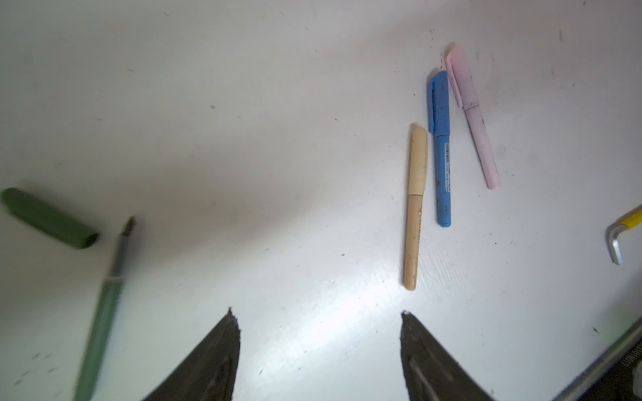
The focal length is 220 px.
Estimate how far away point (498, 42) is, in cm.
23.7
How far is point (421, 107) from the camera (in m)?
0.217
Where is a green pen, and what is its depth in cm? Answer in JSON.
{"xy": [110, 293], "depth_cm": 15.5}
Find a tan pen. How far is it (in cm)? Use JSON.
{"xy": [418, 173], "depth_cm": 20.3}
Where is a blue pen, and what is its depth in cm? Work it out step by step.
Pixel: (438, 85)
Edge pixels: (437, 73), (443, 226)
Apparent size = √((443 − 437)² + (226 − 73)²) = 153 px
Real size ≈ 13.5 cm
Distance from the camera = focal length × real size / apparent size = 220 × 13.5 / 153 = 19.4 cm
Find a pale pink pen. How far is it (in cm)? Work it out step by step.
Pixel: (460, 76)
Edge pixels: (452, 49), (492, 189)
Apparent size = √((492 − 452)² + (189 − 49)²) = 146 px
Real size ≈ 13.6 cm
Distance from the camera = focal length × real size / apparent size = 220 × 13.6 / 146 = 20.5 cm
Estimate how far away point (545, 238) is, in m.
0.238
